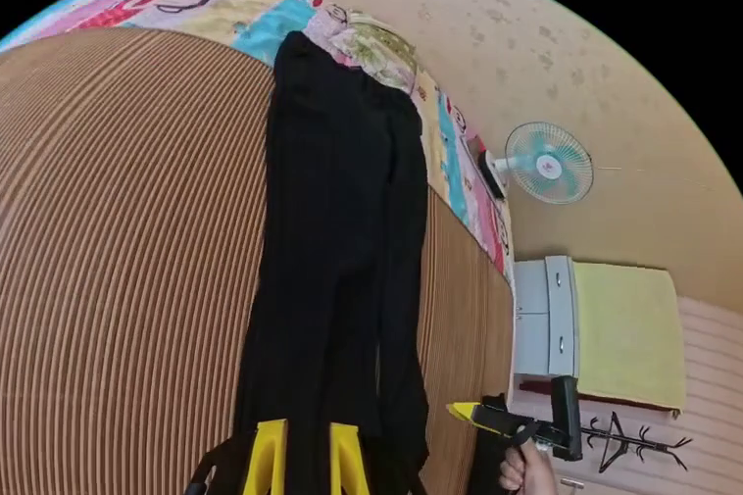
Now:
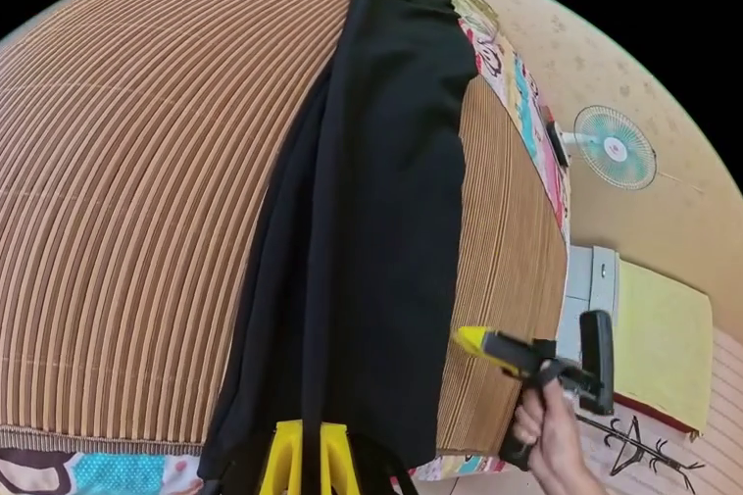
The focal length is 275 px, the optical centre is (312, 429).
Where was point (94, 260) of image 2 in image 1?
out of view
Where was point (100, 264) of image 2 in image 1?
out of view
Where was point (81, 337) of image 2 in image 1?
out of view
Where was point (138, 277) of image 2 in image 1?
out of view
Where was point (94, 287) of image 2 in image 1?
out of view
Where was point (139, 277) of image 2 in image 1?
out of view
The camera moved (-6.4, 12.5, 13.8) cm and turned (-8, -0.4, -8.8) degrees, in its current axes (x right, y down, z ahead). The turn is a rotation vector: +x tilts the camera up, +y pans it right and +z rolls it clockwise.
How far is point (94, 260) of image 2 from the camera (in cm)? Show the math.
Match in image 1: out of view, so can't triangulate
Estimated depth ≈ 12.1 cm
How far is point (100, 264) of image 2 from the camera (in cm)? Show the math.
Match in image 1: out of view, so can't triangulate
Estimated depth ≈ 12.4 cm
